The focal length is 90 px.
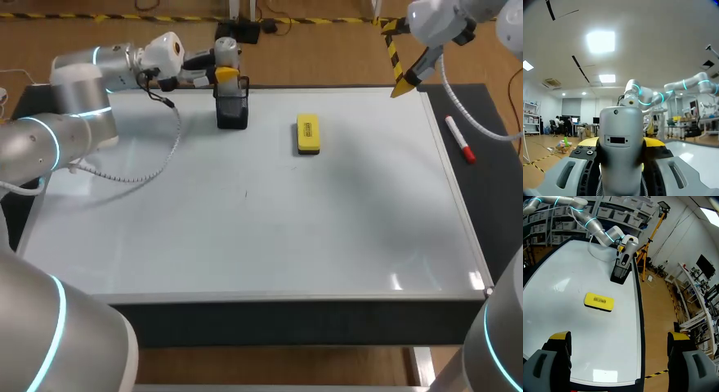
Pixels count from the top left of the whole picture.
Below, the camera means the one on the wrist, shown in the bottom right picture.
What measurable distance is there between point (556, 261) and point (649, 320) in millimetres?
1427

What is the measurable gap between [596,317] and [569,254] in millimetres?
459

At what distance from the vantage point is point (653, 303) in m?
1.593

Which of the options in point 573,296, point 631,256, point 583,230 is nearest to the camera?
point 573,296

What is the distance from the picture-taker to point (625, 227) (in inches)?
69.78

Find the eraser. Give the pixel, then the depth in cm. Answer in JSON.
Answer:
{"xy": [599, 301], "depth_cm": 30.7}

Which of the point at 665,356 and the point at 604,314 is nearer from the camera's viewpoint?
the point at 604,314

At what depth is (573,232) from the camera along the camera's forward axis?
153.4 centimetres

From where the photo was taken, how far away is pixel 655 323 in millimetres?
1340

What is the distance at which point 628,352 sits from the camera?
0.250 metres

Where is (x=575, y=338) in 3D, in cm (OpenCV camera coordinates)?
(-14.7, 14.2, 22.1)

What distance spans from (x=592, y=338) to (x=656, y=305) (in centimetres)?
158.9

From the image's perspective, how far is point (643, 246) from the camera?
1.911 meters

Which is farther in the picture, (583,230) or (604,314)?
(583,230)

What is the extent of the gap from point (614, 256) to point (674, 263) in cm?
283.5

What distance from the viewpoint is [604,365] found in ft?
0.653

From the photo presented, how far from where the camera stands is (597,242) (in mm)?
679

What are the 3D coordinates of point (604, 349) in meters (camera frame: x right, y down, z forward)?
(-0.052, 0.180, 0.235)
